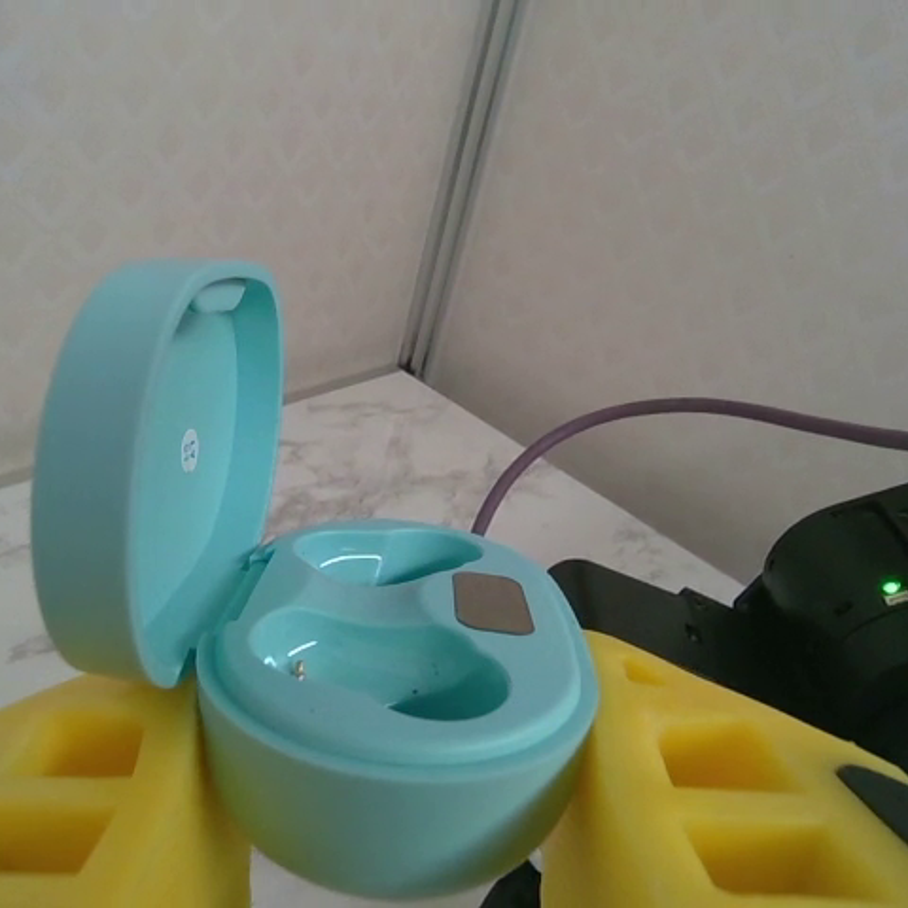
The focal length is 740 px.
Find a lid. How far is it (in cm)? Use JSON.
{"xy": [163, 322], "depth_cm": 7.0}
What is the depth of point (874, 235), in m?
0.615
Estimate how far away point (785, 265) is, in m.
0.669
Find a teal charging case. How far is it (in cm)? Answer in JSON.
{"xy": [390, 670], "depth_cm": 8.4}
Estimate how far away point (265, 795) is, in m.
0.071
